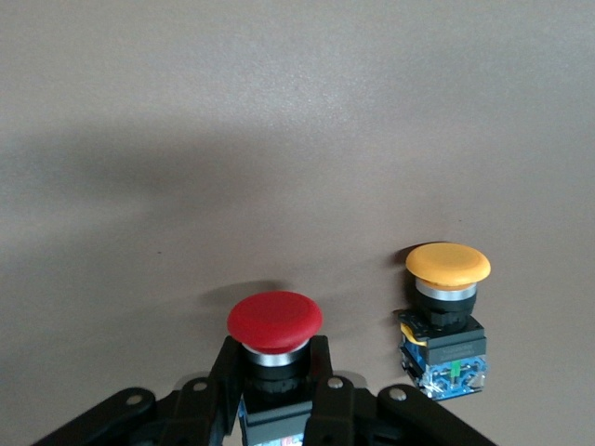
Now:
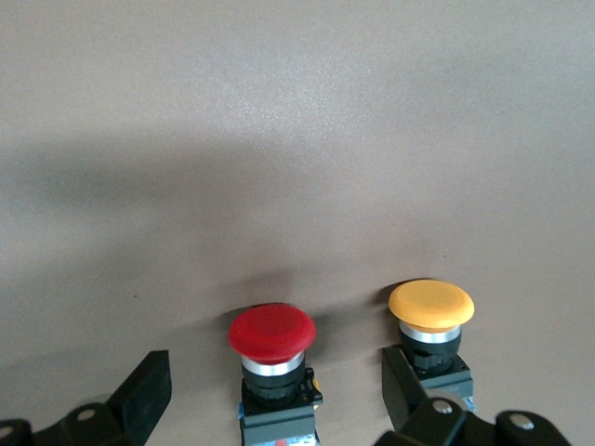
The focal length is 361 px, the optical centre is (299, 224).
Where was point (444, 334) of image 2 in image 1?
[461, 292]
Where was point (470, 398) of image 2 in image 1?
[483, 356]
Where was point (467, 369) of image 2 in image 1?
[480, 328]
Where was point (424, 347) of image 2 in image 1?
[441, 304]
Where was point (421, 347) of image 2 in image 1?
[438, 305]
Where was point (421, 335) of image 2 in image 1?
[438, 293]
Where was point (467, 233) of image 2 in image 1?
[482, 197]
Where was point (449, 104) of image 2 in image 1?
[469, 66]
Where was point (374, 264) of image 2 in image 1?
[391, 226]
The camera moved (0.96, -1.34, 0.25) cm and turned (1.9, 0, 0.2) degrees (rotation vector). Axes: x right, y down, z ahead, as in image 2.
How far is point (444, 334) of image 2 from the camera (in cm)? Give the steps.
Same point in image 1: (461, 292)
Lens distortion: small
Without the rotation = (461, 292) rotated by (-1.9, 0, -0.2) degrees = (462, 304)
Parallax in y = 304 - 334 = -30 px
Pixels from centre = 304 - 224 = 80 px
Depth = (focal length * move down - pixels from centre * move ahead) / parallax = (361 * (-1.34) - 80 * 0.25) / (-30) = (-483.74 - 20) / (-30) = -503.74 / (-30) = 16.8 cm
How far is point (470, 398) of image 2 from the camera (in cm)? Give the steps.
Same point in image 1: (483, 356)
Lens distortion: small
Without the rotation = (483, 356) rotated by (-1.9, 0, -0.2) degrees = (486, 369)
Parallax in y = 369 - 398 = -29 px
Pixels from centre = 369 - 224 = 145 px
Depth = (focal length * move down - pixels from centre * move ahead) / parallax = (361 * (-1.34) - 145 * 0.25) / (-29) = (-483.74 - 36.25) / (-29) = -519.99 / (-29) = 17.9 cm
